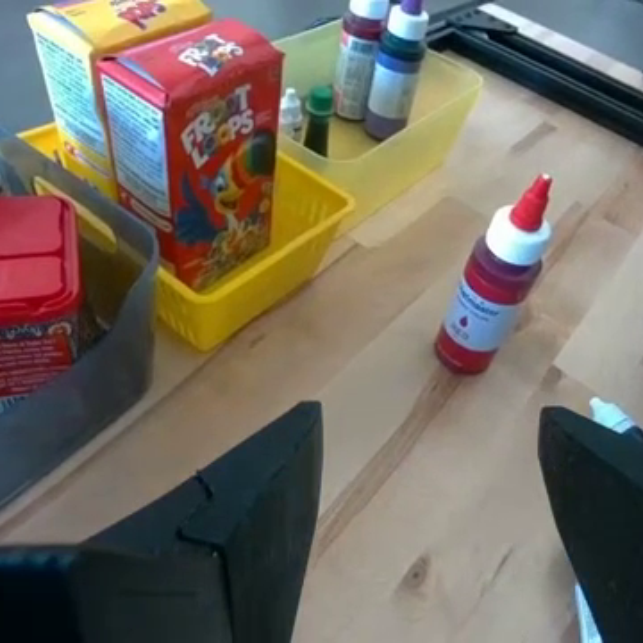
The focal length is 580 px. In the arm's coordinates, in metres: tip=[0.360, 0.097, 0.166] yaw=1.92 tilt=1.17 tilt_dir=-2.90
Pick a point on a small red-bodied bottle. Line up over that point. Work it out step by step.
Small red-bodied bottle: pixel (504, 265)
Going straight down, the gripper lands: below the picture
Gap right in the picture ≈ 0.063 m
Gap up in the picture ≈ 0.146 m
Picture right, in the arm's axes = (cos(yaw), sin(yaw)) = (cos(1.92), sin(1.92)) = (-0.342, 0.940)
Picture up, in the arm's axes = (-sin(yaw), cos(yaw)) = (-0.940, -0.342)
Move = gap right × picture right + gap up × picture up = 0.063 × (-0.342, 0.940) + 0.146 × (-0.940, -0.342) = (-0.159, 0.009) m
Goal = tip + move = (0.360, 0.097) + (-0.159, 0.009) = (0.201, 0.106) m
Length of the move = √((-0.159)² + 0.009²) = 0.159 m
Lined up before moving (within 0.02 m)? 0.159 ≥ 0.02, so no
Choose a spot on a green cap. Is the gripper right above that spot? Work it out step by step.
Green cap: pixel (322, 99)
Going straight down, the gripper lands: below the picture
Gap right in the picture ≈ -0.031 m
Gap up in the picture ≈ 0.298 m
Picture right, in the arm's axes = (cos(yaw), sin(yaw)) = (cos(1.92), sin(1.92)) = (-0.342, 0.940)
Picture up, in the arm's axes = (-sin(yaw), cos(yaw)) = (-0.940, -0.342)
Move = gap right × picture right + gap up × picture up = -0.031 × (-0.342, 0.940) + 0.298 × (-0.940, -0.342) = (-0.270, -0.131) m
Goal = tip + move = (0.360, 0.097) + (-0.270, -0.131) = (0.090, -0.034) m
Length of the move = √((-0.270)² + (-0.131)²) = 0.300 m
Lined up (within 0.02 m)? 0.300 ≥ 0.02, so no
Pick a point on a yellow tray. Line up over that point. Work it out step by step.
Yellow tray: pixel (206, 315)
Going straight down, the gripper lands: below the picture
Gap right in the picture ≈ -0.065 m
Gap up in the picture ≈ 0.127 m
Picture right, in the arm's axes = (cos(yaw), sin(yaw)) = (cos(1.92), sin(1.92)) = (-0.342, 0.940)
Picture up, in the arm's axes = (-sin(yaw), cos(yaw)) = (-0.940, -0.342)
Move = gap right × picture right + gap up × picture up = -0.065 × (-0.342, 0.940) + 0.127 × (-0.940, -0.342) = (-0.097, -0.105) m
Goal = tip + move = (0.360, 0.097) + (-0.097, -0.105) = (0.263, -0.008) m
Length of the move = √((-0.097)² + (-0.105)²) = 0.143 m
Lined up before moving (within 0.02 m)? 0.143 ≥ 0.02, so no
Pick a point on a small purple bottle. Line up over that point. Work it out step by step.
Small purple bottle: pixel (404, 38)
Going straight down, the gripper lands: below the picture
Gap right in the picture ≈ 0.017 m
Gap up in the picture ≈ 0.364 m
Picture right, in the arm's axes = (cos(yaw), sin(yaw)) = (cos(1.92), sin(1.92)) = (-0.342, 0.940)
Picture up, in the arm's axes = (-sin(yaw), cos(yaw)) = (-0.940, -0.342)
Move = gap right × picture right + gap up × picture up = 0.017 × (-0.342, 0.940) + 0.364 × (-0.940, -0.342) = (-0.348, -0.109) m
Goal = tip + move = (0.360, 0.097) + (-0.348, -0.109) = (0.012, -0.012) m
Length of the move = √((-0.348)² + (-0.109)²) = 0.365 m
Lined up before moving (within 0.02 m)? 0.365 ≥ 0.02, so no
